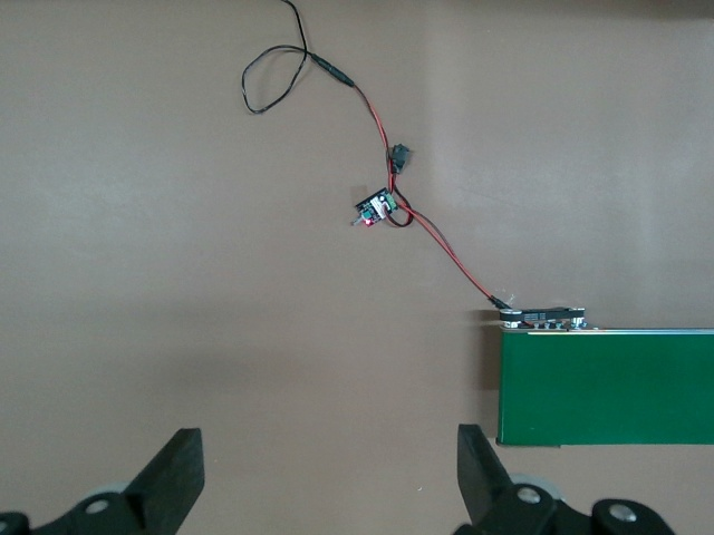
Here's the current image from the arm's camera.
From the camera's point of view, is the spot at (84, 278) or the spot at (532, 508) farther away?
the spot at (84, 278)
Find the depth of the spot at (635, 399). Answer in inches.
~21.9 inches
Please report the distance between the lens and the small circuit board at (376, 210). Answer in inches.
~23.5 inches
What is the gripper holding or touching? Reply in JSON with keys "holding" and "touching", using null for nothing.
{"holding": null, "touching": null}
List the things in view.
Two black gripper fingers, a green rectangular object, small electronic parts, red and black wires, and a black cable on a greyish-beige surface.
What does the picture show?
A black two-fingered gripper is open above a plain greyish-beige surface, with a green rectangular object at the right wired by red and black wires to a small circuit board and a black cable.
